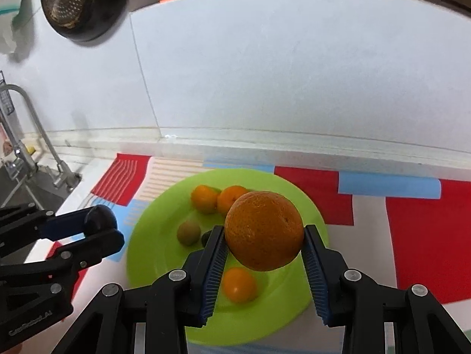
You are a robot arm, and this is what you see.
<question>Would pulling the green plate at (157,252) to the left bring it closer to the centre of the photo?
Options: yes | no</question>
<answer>no</answer>
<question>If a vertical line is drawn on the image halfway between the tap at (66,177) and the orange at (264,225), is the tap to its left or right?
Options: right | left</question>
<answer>left</answer>
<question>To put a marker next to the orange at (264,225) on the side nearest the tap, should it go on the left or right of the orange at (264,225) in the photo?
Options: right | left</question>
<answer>left</answer>
